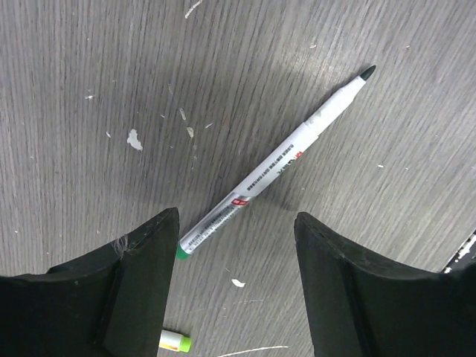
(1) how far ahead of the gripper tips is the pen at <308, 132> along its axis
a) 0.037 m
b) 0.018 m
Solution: b
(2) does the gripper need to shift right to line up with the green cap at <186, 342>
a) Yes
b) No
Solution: b
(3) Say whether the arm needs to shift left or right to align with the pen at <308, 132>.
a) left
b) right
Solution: b
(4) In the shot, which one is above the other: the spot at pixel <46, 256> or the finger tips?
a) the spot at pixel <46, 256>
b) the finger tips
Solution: b
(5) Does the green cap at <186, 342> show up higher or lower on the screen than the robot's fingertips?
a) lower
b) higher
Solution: a
